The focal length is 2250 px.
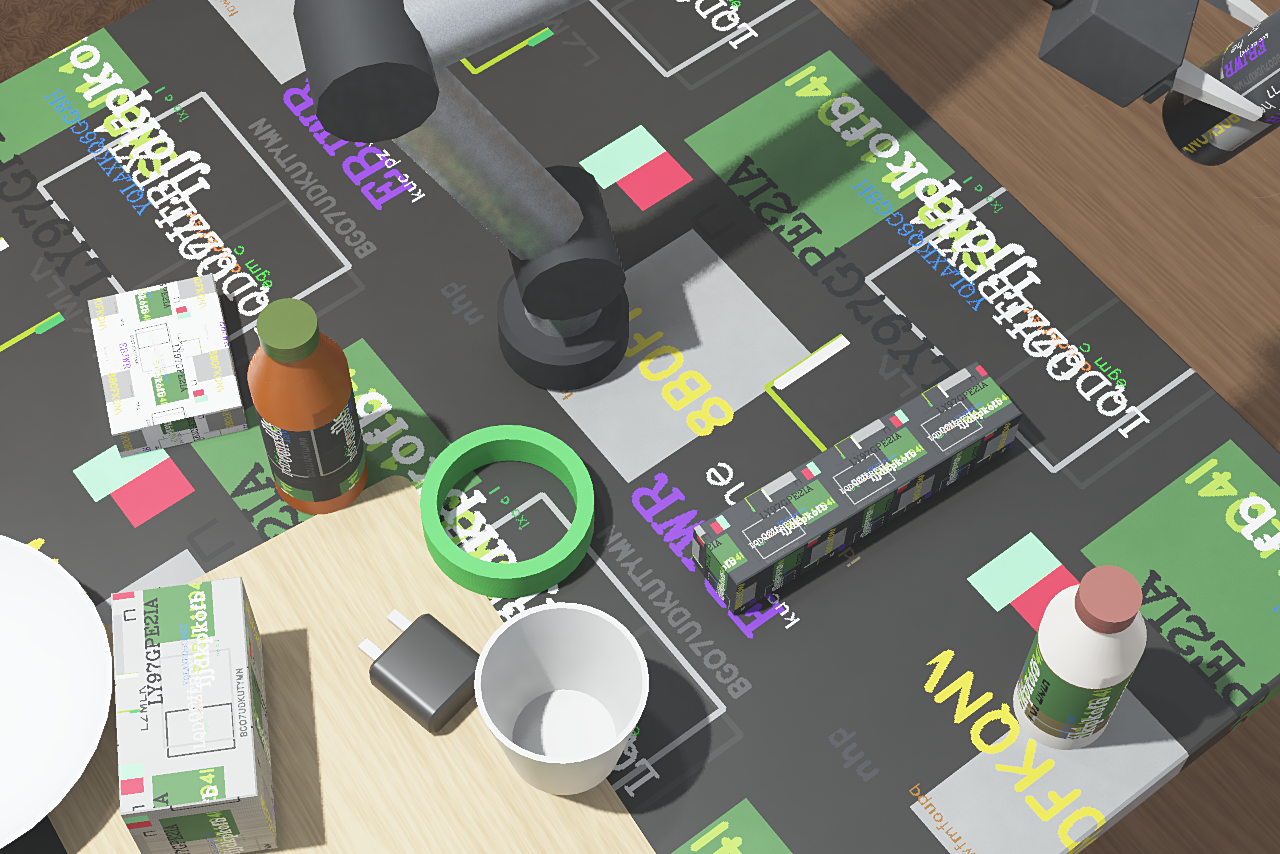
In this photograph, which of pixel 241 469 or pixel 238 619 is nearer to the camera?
pixel 238 619

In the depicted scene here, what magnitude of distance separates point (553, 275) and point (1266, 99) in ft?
1.311

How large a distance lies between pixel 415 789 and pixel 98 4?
1.800ft

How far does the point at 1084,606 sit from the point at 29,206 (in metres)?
0.670

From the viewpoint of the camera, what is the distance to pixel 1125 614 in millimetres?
1064

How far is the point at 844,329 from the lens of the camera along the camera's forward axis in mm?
1301

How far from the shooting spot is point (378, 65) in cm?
100.3

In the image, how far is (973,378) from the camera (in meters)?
1.241

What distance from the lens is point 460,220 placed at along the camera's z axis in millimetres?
1336

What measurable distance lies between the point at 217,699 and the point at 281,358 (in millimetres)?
170

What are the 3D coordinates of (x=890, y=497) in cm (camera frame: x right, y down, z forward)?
(13.5, 3.8, 121.1)

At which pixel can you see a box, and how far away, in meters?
(854,487), 1.206 meters

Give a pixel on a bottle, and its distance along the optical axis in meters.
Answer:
(306, 410), 1.142 meters

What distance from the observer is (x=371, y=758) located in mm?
1165

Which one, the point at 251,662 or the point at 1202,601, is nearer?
the point at 251,662

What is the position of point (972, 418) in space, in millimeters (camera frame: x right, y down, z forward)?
(181, -5, 1228)

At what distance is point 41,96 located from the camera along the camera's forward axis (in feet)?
4.524

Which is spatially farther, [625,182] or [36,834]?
[625,182]

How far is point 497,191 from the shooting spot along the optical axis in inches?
44.22
